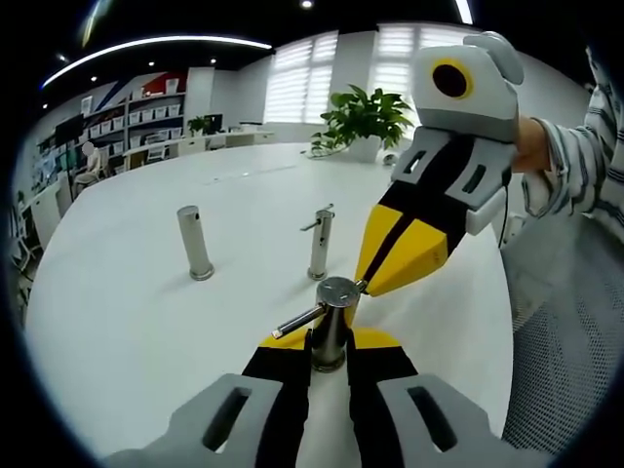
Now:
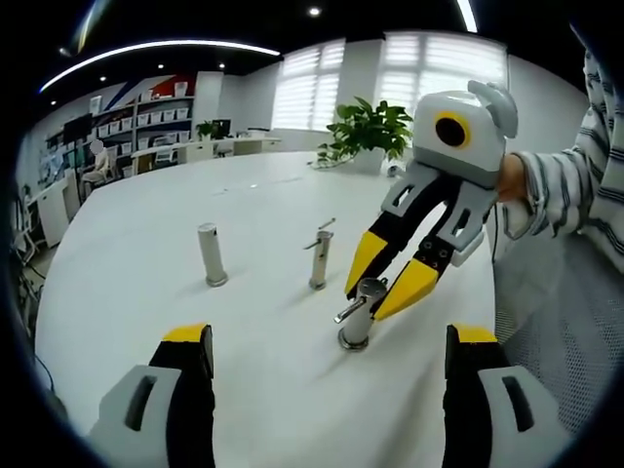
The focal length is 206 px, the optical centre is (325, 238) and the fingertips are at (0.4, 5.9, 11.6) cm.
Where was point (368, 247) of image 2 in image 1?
[379, 221]
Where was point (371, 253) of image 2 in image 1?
[386, 228]
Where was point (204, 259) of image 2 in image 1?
[186, 247]
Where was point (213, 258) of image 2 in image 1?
[196, 247]
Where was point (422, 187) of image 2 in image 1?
[435, 152]
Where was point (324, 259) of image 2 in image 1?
[324, 244]
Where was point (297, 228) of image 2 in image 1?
[291, 216]
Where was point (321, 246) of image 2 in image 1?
[321, 227]
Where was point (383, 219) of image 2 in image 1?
[395, 189]
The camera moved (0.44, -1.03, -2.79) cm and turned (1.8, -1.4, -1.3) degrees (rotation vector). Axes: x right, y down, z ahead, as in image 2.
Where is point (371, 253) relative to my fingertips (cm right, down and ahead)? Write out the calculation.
Match in image 1: (386, 228)
Lens distortion: small
With the camera's turn undone = (386, 228) rotated by (-1.8, 1.4, 1.3) degrees = (392, 236)
Disparity in x = 392 - 371 = 21 px
Pixels from centre = 392 - 325 = 67 px
Depth = (focal length * move right - pixels from centre * move ahead) / disparity = (206 * 0.44 - 67 * (-2.79)) / 21 = (90.64 - (-186.93)) / 21 = 277.57 / 21 = 13.2 cm
Right of the camera = (x - centre x) * depth / focal length = (371 - 325) * 13.2 / 206 = 2.9 cm
Down from the camera = (y - centre y) * depth / focal length = (253 - 238) * 13.2 / 206 = 1.0 cm
From the fingertips = (right, down, depth) - fingertips = (2.9, 1.0, 13.2) - (0.4, 5.9, 11.6) = (2.5, -4.9, 1.6) cm
Between the fingers? no
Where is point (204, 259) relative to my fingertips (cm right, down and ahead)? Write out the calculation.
Match in image 1: (186, 247)
Lens distortion: too large to triangulate
Estimated depth ≈ 18.0 cm
Right of the camera ≈ -12.1 cm
Down from the camera ≈ 2.1 cm
From the fingertips = (right, down, depth) - fingertips = (-12.1, 2.1, 18.0) - (0.4, 5.9, 11.6) = (-12.5, -3.8, 6.4) cm
Between the fingers? no
